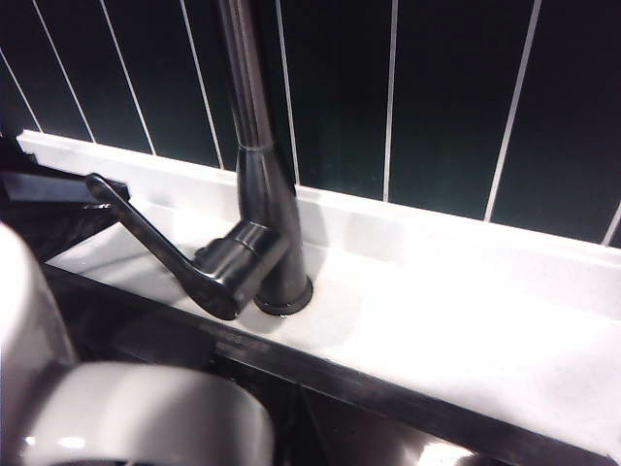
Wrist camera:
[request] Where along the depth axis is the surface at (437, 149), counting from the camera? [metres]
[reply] The camera is 0.31 m from the surface at (437, 149).
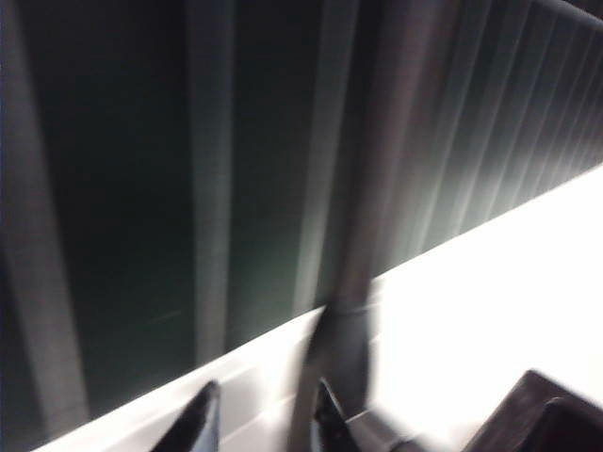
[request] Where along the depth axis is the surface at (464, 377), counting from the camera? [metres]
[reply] The camera is 0.36 m from the surface at (464, 377).
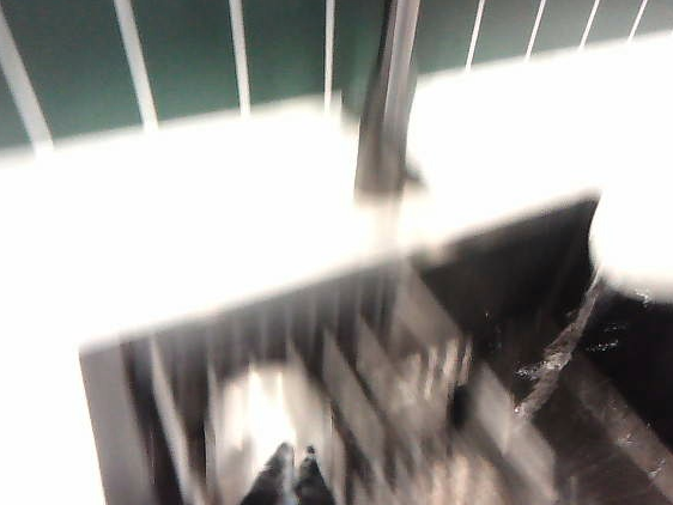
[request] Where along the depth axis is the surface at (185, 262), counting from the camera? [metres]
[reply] The camera is 0.43 m from the surface at (185, 262).
